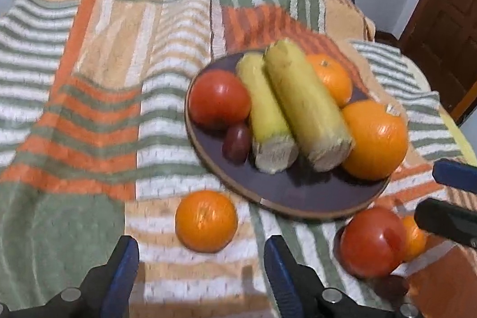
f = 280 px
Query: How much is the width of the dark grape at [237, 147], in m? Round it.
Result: roughly 0.02 m
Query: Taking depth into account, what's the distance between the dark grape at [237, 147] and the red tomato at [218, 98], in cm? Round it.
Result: roughly 4 cm
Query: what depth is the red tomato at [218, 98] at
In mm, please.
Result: roughly 187 mm
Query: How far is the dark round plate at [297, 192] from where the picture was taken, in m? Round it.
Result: roughly 0.19 m
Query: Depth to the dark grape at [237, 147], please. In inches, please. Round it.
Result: roughly 8 in
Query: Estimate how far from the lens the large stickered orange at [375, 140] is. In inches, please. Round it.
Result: roughly 7 in
